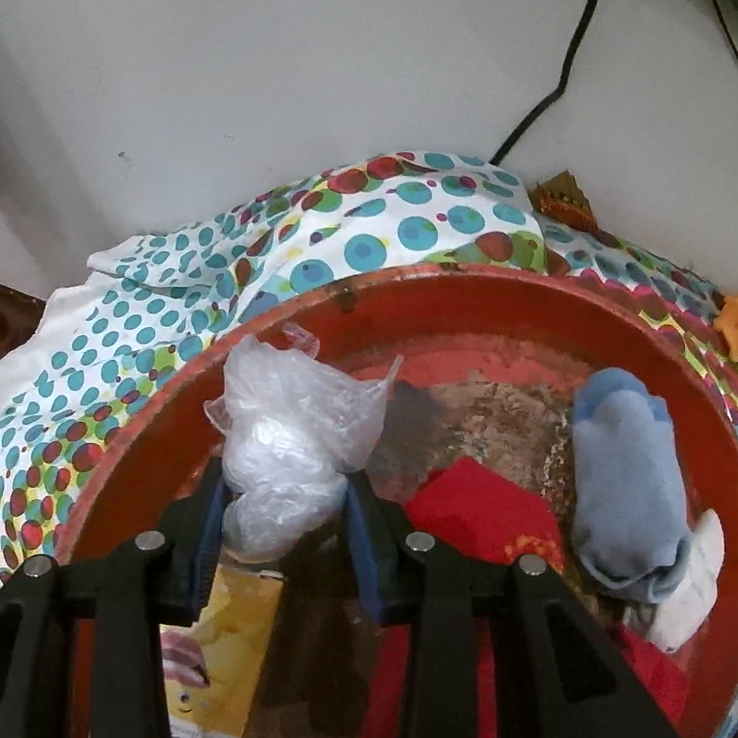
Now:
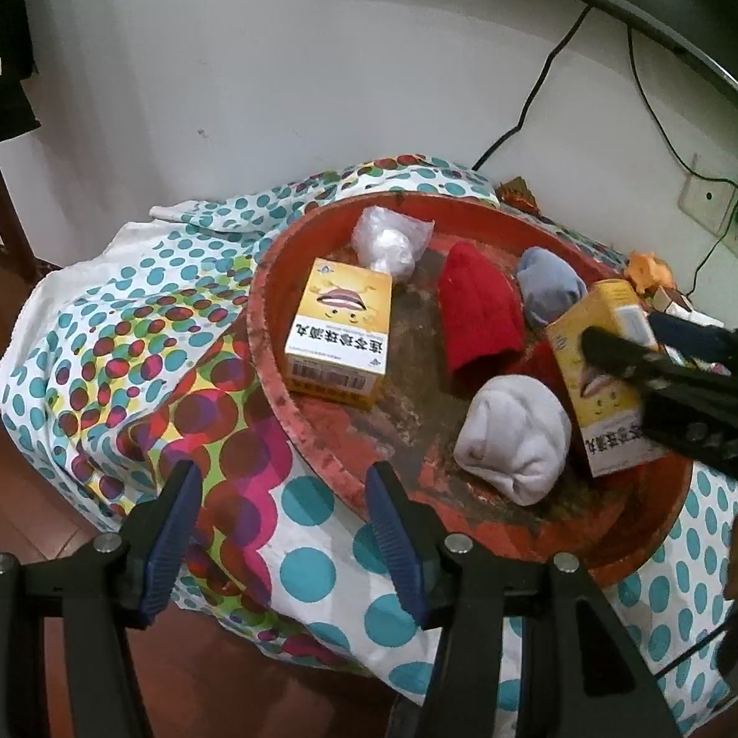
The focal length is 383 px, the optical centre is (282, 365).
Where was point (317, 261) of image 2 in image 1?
hidden
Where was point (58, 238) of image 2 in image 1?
[27, 271]
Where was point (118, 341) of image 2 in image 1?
[29, 495]
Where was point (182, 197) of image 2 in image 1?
[126, 231]
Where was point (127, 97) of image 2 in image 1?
[40, 128]
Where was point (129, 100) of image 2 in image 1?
[43, 130]
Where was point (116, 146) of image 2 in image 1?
[49, 182]
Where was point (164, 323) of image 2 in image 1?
[70, 476]
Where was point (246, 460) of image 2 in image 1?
out of view
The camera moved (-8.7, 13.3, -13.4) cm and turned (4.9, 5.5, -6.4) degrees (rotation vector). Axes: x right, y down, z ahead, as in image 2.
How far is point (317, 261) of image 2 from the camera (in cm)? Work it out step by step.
Match in image 1: hidden, so can't triangulate
Depth by eye ~ 23.5 cm
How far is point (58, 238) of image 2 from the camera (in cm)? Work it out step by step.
Match in image 1: (27, 271)
Lens distortion: too large to triangulate
Depth by eye ~ 102.8 cm
